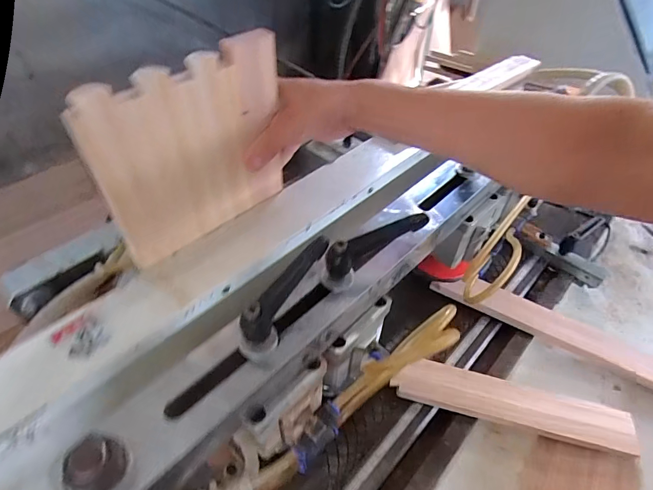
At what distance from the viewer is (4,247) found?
4.192 ft

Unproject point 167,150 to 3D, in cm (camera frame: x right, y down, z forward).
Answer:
(-11.8, -7.0, 29.6)

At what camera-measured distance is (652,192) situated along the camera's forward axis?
270 mm

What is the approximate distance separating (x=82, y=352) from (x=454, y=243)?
0.393 m

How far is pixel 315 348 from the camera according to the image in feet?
1.115

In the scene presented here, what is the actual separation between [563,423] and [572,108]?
13.38 inches

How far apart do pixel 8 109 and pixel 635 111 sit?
1449 millimetres

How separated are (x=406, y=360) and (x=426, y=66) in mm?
953

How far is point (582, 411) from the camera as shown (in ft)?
1.477

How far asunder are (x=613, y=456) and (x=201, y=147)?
528 mm

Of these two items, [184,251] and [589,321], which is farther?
[589,321]

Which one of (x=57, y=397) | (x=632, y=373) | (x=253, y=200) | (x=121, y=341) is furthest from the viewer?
(x=632, y=373)

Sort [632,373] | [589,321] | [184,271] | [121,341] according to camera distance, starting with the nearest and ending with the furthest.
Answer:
[121,341]
[184,271]
[632,373]
[589,321]

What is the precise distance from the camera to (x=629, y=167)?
10.78 inches

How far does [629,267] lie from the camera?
25.77 inches

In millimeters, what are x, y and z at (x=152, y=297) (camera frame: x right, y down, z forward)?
(-139, 42, 318)

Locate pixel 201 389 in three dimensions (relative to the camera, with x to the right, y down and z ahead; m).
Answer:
(-0.088, 0.102, 0.280)

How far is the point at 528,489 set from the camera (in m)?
0.418

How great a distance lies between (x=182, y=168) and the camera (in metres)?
0.315

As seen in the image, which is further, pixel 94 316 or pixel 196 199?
pixel 196 199

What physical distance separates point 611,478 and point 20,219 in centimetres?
157.1

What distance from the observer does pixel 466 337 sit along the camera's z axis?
1.716 ft

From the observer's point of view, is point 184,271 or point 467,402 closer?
point 184,271
